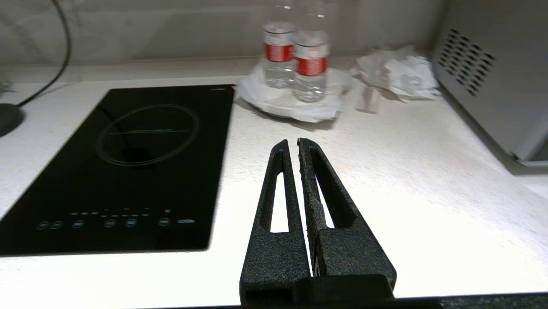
What distance is the bottles at [311, 69] from the camera at? -> 503 mm
depth of point [245, 87] -> 575 mm
How far does the hob at [120, 172] lie from the point of view of this shot? -> 457 mm
the depth at point [332, 147]? -> 496 mm
Which one is deeper in the image, point [51, 126] or point [31, 169]? -> point [51, 126]
Tell me the distance between the camera and point [42, 230]. -> 379 mm
